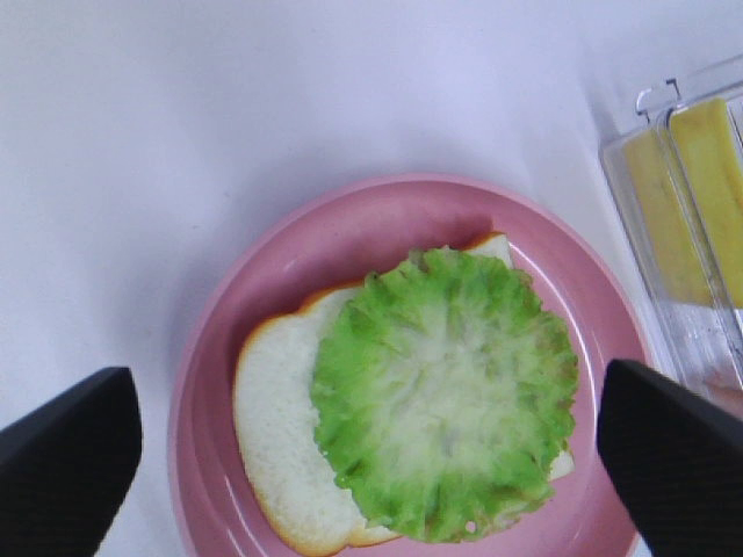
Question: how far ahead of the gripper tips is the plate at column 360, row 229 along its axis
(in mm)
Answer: 132 mm.

